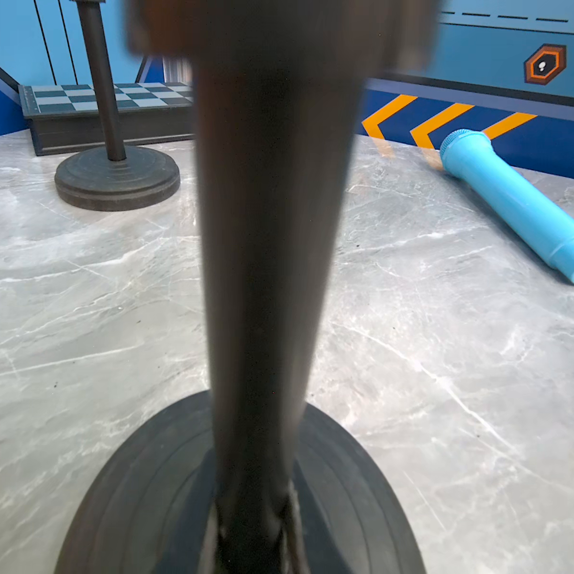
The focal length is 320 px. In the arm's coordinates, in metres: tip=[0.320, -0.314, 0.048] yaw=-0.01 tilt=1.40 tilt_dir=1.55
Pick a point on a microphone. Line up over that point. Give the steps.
Microphone: pixel (523, 204)
Going straight down, the gripper lands at: (244, 516)
Offset right in the image ≈ 0.241 m
Offset up in the image ≈ 0.217 m
Image right, in the arm's axes = (cos(yaw), sin(yaw)) = (cos(-0.01), sin(-0.01)) = (1.000, -0.010)
Image up, in the arm's axes = (-sin(yaw), cos(yaw)) = (0.010, 1.000)
Move = offset right · image right + offset up · image up = 0.241 · (1.000, -0.010) + 0.217 · (0.010, 1.000) = (0.243, 0.215) m
Goal = tip + move = (0.320, -0.314) + (0.243, 0.215) = (0.563, -0.099) m
Length of the move = √(0.243² + 0.215²) = 0.324 m
Lined up to begin with (within 0.02 m)? 0.324 ≥ 0.02, so no
